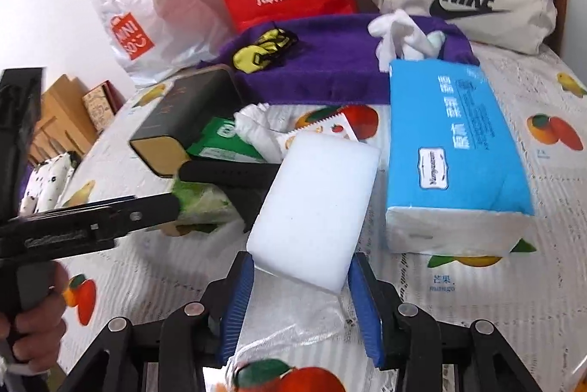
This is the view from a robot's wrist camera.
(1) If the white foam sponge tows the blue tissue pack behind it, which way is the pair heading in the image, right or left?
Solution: left
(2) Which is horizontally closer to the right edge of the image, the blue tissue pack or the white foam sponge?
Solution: the blue tissue pack
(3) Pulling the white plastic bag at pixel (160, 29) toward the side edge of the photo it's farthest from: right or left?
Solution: right
